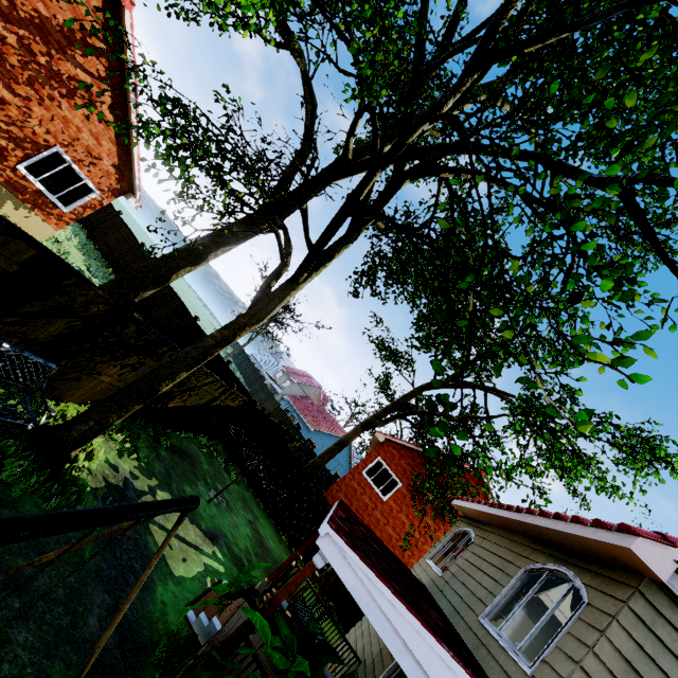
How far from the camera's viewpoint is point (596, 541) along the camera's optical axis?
16.6 ft

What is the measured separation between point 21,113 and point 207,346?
33.0ft

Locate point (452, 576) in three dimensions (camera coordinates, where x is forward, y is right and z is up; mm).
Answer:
(8688, 2918, -6095)

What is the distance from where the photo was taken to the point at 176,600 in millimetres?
6207

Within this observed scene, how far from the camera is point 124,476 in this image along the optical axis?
740 centimetres

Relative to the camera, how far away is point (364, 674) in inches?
311

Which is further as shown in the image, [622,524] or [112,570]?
[112,570]

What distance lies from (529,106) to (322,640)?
12.2 m

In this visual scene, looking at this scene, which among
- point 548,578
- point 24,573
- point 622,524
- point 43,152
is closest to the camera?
point 24,573

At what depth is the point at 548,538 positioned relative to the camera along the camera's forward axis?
663cm

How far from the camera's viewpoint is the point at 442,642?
4391mm

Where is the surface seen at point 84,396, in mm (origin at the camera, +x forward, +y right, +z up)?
(7641, -5742, -1301)

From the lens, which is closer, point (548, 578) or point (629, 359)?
point (629, 359)

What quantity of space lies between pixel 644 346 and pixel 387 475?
65.0 feet

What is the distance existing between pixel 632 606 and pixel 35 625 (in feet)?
24.1

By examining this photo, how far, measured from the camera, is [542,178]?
284 cm

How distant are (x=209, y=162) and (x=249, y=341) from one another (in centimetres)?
3994

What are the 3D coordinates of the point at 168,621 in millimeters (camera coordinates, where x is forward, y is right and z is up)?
(5703, -2860, -4750)

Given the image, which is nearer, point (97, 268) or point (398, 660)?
point (398, 660)

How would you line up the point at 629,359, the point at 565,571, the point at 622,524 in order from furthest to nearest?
the point at 565,571
the point at 622,524
the point at 629,359

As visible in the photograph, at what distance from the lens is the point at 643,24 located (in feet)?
7.83

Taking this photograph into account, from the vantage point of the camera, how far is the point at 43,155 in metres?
10.9

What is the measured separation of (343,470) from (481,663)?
41840 millimetres
